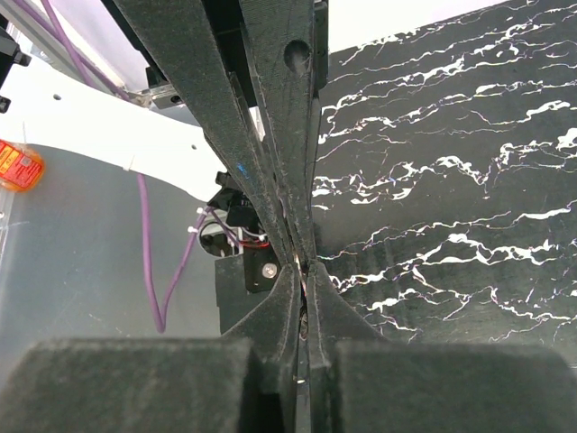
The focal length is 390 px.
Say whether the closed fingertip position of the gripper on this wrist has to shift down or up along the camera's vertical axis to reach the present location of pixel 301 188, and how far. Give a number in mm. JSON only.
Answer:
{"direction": "up", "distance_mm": 30}

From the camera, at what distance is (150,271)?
55.4 centimetres

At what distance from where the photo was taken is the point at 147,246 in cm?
56.6

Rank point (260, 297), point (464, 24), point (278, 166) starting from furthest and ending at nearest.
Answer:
point (464, 24) → point (260, 297) → point (278, 166)

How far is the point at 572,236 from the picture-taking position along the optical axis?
41.7 cm

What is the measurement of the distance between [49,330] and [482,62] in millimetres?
728

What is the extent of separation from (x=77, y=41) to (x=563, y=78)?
2.293 feet

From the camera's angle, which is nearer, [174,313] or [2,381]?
[174,313]

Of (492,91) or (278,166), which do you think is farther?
(492,91)

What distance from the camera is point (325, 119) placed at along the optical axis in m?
0.58

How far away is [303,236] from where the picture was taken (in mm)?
144

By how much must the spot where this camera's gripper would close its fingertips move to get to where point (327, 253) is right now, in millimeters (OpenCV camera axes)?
(44, 27, 345)

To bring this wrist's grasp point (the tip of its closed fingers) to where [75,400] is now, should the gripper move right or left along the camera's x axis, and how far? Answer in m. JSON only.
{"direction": "left", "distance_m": 0.023}

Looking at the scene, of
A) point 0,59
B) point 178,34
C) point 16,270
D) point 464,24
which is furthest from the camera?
point 16,270

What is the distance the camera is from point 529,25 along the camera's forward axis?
54.4 cm

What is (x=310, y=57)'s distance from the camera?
11.7cm

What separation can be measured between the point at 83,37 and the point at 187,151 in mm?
373

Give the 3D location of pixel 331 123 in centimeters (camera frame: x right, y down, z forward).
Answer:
(6.4, -13.7, 57.5)

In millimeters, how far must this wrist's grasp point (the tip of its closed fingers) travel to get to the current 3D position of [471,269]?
352

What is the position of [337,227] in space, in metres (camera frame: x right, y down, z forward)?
(0.064, 0.015, 0.504)

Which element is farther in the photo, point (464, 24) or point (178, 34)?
point (464, 24)

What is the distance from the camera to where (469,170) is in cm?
48.3

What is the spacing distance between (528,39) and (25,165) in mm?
806

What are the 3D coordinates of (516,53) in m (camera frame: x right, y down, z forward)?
(0.321, -0.229, 0.532)

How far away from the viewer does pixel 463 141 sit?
0.50 meters

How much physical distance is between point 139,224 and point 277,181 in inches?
20.30

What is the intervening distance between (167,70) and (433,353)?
0.346 feet
